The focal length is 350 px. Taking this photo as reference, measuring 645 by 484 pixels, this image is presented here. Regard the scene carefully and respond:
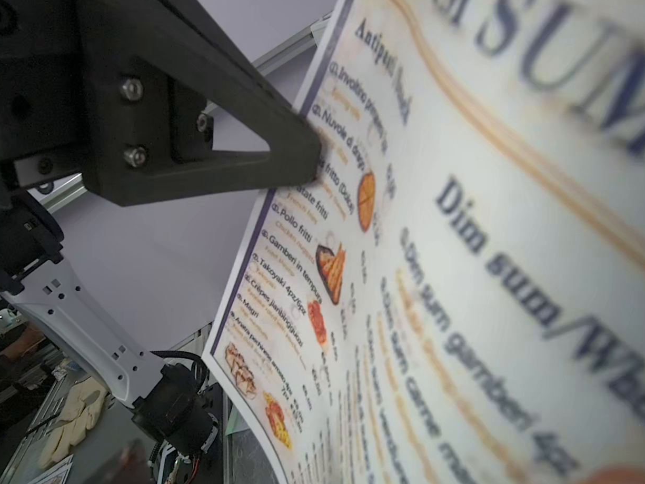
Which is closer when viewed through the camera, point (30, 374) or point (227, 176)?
point (227, 176)

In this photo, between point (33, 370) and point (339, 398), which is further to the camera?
point (33, 370)

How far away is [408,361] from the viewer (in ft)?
0.241

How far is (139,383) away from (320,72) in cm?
45.0

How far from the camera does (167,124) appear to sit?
12.5 cm

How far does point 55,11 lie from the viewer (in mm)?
97

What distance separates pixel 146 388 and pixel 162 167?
414mm

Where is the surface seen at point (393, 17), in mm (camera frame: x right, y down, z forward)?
(17, -51, 91)

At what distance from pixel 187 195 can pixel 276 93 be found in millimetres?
46

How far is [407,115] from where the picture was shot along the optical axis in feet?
0.255

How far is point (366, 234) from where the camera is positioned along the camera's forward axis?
10.1 centimetres

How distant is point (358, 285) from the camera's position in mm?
102

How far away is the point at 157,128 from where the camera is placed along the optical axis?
122 millimetres

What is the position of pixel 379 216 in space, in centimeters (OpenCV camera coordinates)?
(1.4, -0.6, 9.1)

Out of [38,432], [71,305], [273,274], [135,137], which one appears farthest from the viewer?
[38,432]

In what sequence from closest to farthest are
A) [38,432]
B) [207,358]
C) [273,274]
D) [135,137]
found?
[135,137] → [273,274] → [207,358] → [38,432]

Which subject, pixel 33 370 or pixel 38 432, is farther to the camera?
pixel 33 370

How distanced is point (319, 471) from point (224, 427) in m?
0.484

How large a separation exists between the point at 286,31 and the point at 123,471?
693 mm

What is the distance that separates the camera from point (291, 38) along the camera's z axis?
642 mm

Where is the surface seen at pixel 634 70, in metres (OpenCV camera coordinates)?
(0.039, -0.020, 0.047)

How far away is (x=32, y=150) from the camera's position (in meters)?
0.107

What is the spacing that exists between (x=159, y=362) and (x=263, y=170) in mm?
440
